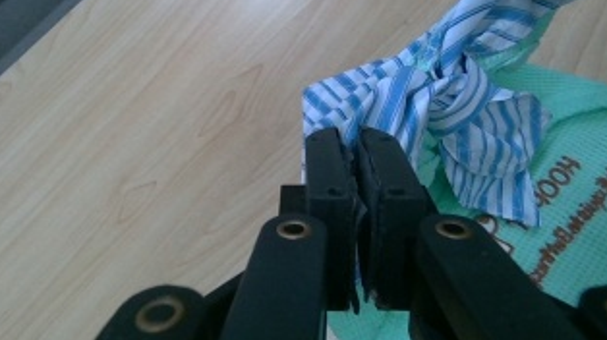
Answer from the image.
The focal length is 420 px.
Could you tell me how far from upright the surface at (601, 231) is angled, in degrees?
88

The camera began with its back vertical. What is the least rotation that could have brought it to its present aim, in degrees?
64

